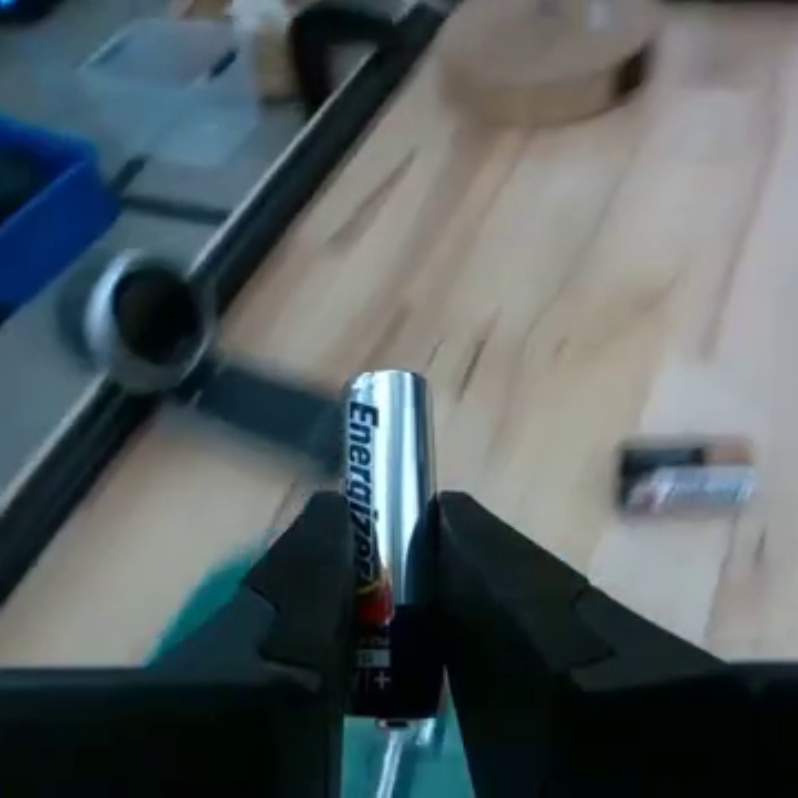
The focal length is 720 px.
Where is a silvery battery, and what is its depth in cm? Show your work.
Pixel: (389, 473)
Edge pixels: (384, 371), (398, 716)
Apparent size = sqrt((398 - 384)^2 + (716 - 371)^2) = 345 px
True size ≈ 4.4 cm
Distance = focal length * true size / apparent size = 720 * 4.4 / 345 = 9.2 cm
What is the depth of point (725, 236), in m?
0.364
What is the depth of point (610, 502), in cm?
29.3
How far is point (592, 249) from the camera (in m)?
0.379
